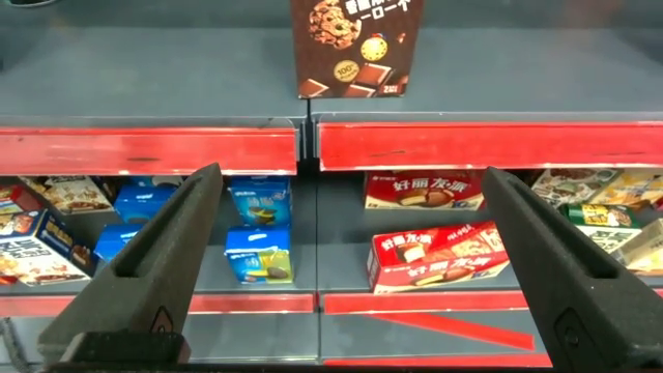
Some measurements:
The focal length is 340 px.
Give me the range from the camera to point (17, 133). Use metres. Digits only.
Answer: 0.266
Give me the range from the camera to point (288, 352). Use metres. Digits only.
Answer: 0.803
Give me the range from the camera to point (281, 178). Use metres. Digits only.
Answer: 0.585
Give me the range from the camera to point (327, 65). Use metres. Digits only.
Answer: 0.274
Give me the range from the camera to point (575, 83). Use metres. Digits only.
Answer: 0.307
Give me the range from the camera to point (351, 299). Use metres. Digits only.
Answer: 0.609
